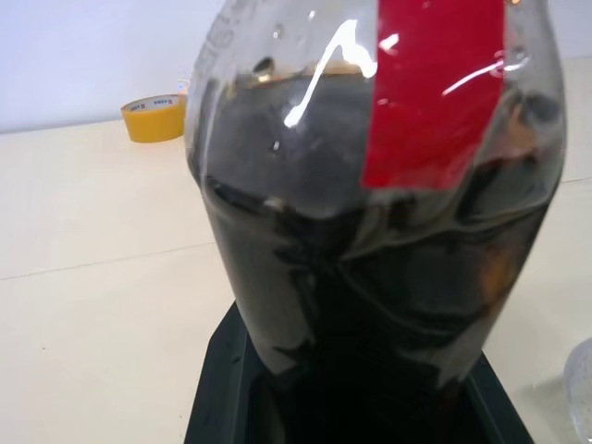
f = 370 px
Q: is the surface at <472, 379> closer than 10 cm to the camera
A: yes
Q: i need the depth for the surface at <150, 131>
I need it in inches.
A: approximately 18.7 in
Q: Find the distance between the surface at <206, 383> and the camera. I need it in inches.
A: approximately 2.5 in
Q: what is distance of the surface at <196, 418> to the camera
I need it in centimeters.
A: approximately 6.3 cm
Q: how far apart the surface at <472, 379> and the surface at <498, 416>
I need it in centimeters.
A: approximately 0.8 cm
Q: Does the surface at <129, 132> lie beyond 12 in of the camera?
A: yes
